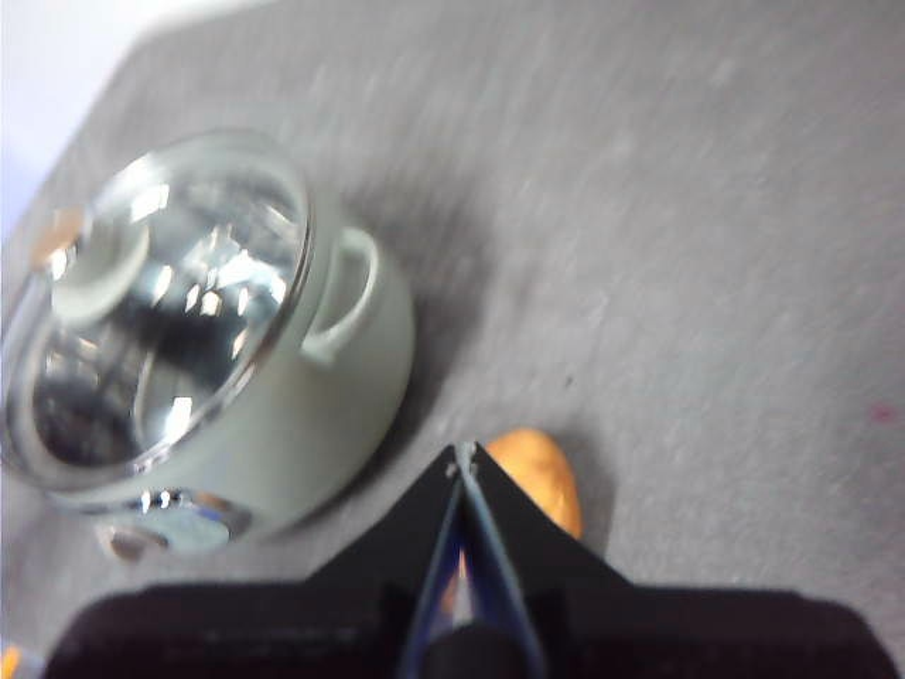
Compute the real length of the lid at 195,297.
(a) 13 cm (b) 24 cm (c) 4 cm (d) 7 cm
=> (b)
